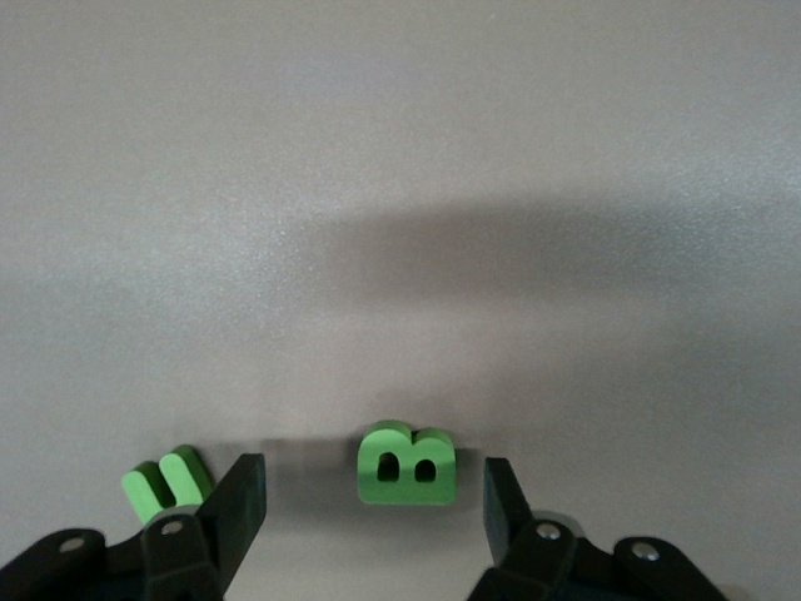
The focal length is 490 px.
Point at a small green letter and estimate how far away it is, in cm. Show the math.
Location: (404, 468)
Edges: (358, 462), (454, 462)
Span in the image = 454 - 358 = 96 px
Physical span: about 3.0 cm
Depth = focal length * physical span / span in the image = 490 * 3.0 / 96 = 15.3 cm
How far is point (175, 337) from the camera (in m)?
0.158
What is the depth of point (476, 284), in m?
0.153
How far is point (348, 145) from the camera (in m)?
0.150
